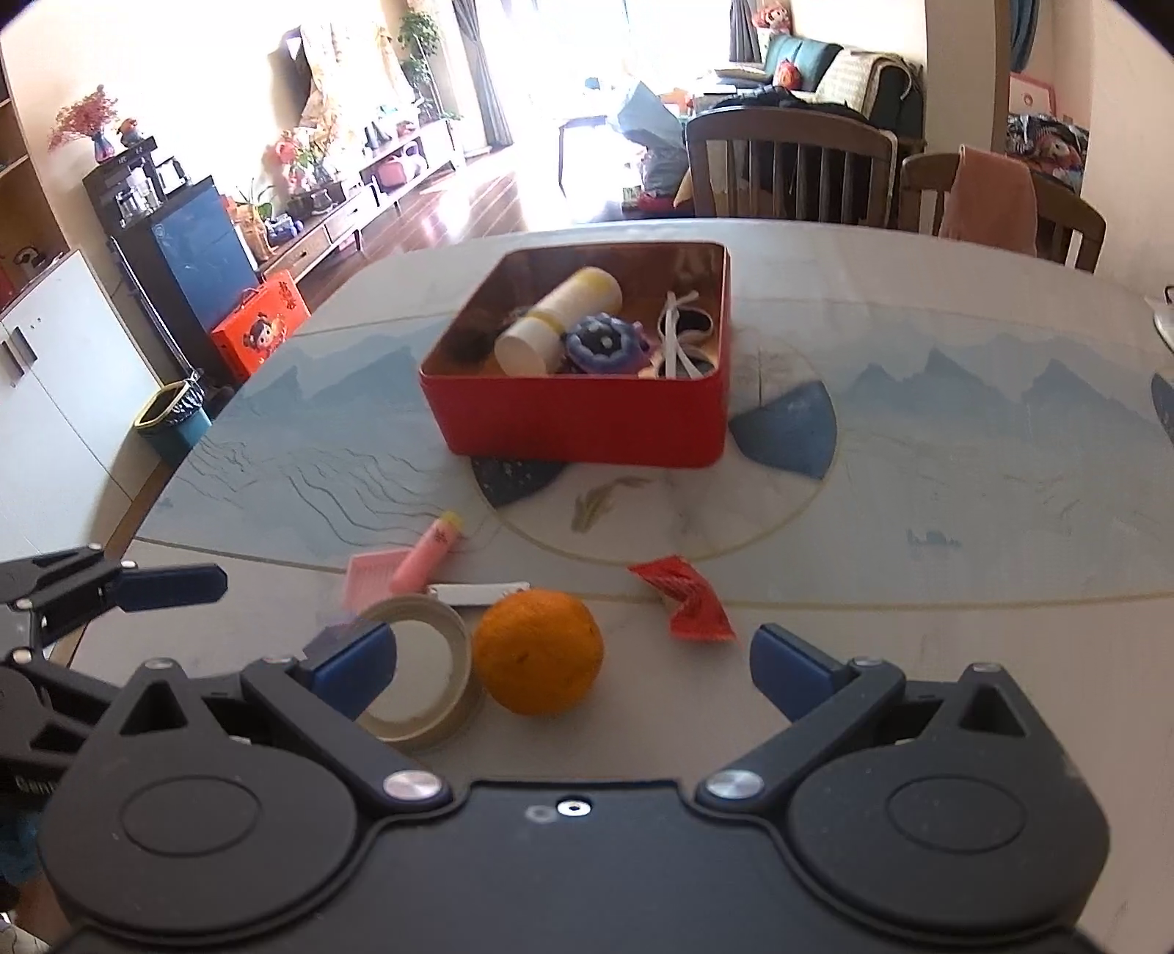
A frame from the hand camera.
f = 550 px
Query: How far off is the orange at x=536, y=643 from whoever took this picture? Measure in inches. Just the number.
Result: 7.8
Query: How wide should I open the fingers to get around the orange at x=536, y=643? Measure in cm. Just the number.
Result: 5.2
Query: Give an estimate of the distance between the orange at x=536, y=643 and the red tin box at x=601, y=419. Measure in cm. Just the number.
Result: 14.2
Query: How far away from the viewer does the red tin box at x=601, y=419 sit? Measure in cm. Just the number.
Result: 29.7
